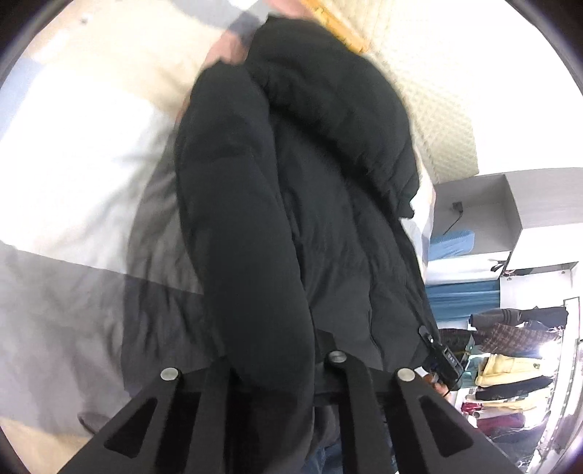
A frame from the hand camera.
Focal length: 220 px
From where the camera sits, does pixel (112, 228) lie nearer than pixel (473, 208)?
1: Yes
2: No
1
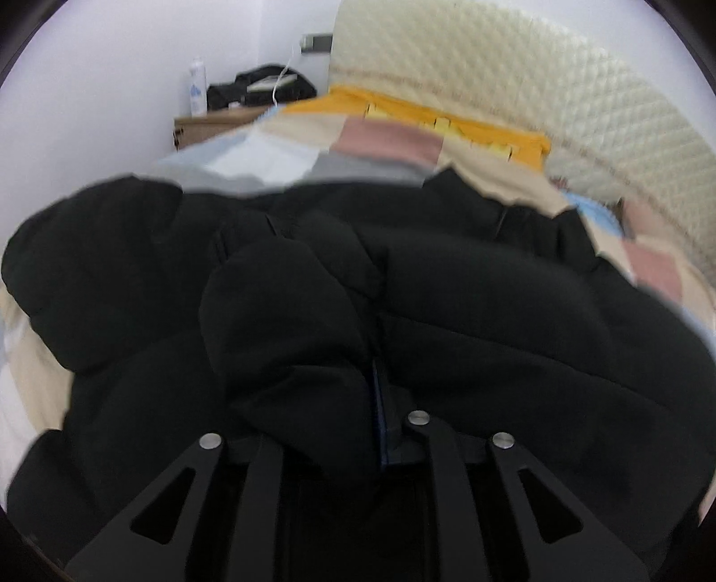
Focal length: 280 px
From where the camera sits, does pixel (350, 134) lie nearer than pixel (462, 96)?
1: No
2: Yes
2
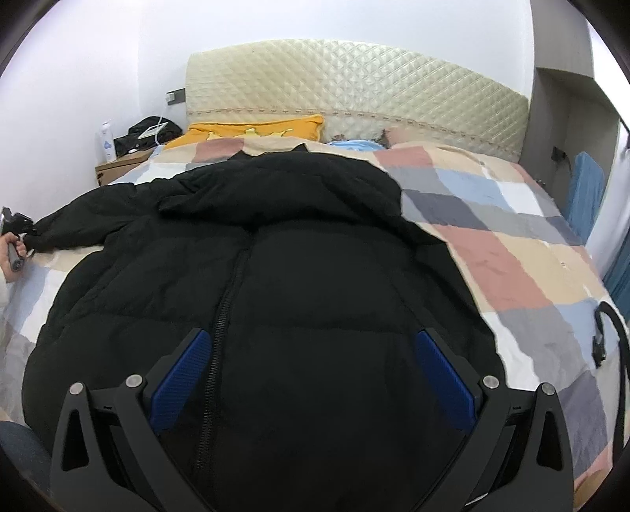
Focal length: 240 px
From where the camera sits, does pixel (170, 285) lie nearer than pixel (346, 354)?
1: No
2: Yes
1
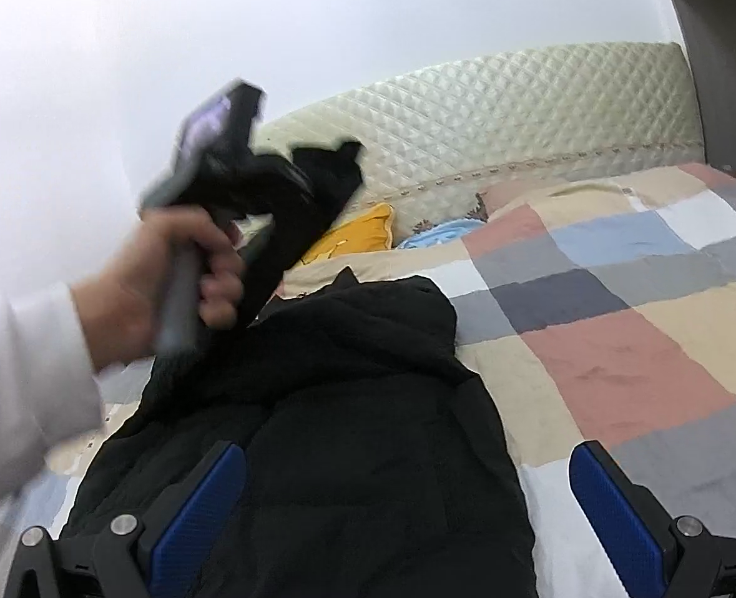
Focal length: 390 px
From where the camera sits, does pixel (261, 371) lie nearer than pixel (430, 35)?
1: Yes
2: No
1
